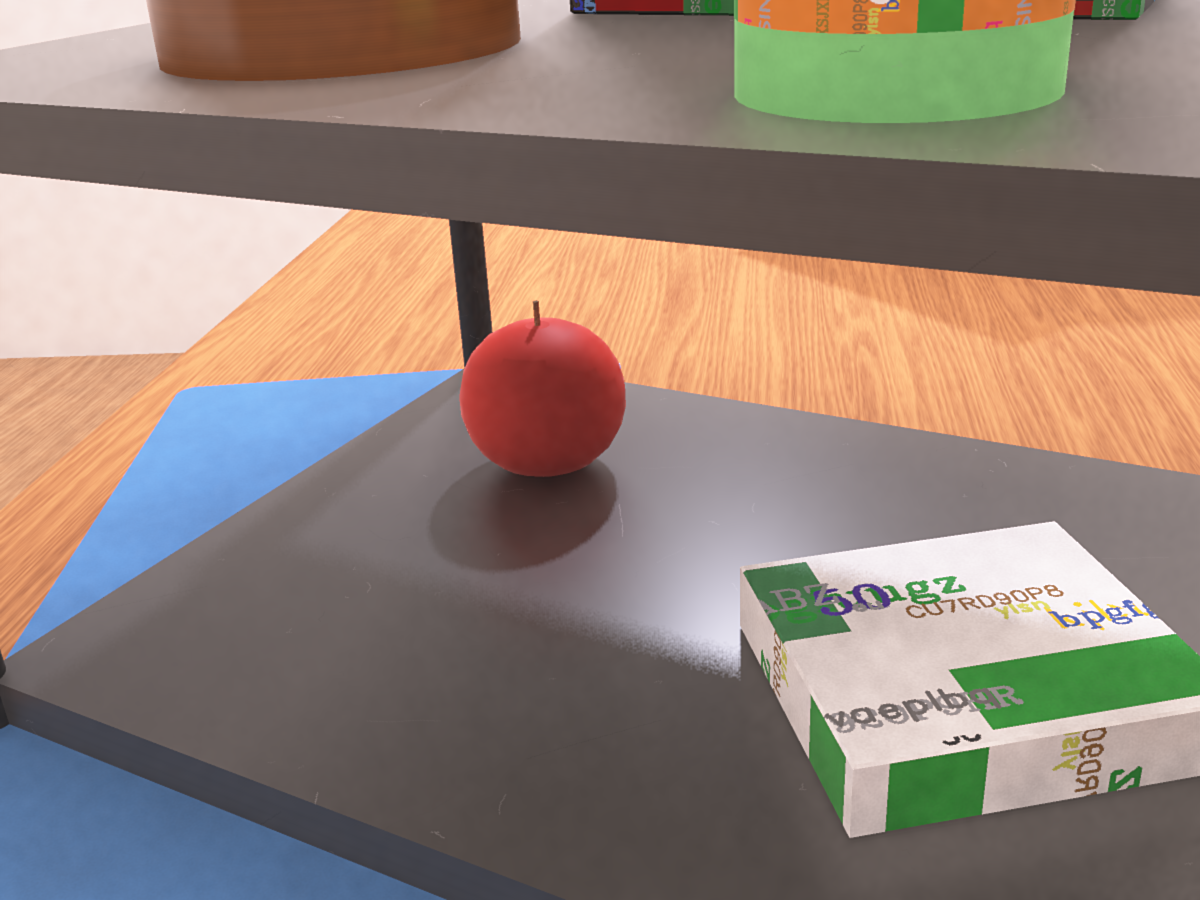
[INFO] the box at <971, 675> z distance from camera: 0.342 m
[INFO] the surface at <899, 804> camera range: 0.319 m
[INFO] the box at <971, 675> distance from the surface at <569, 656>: 0.128 m
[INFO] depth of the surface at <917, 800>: 0.320 m
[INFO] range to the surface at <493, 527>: 0.481 m
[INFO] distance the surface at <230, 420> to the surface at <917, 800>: 0.426 m
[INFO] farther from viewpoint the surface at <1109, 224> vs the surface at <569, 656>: the surface at <569, 656>
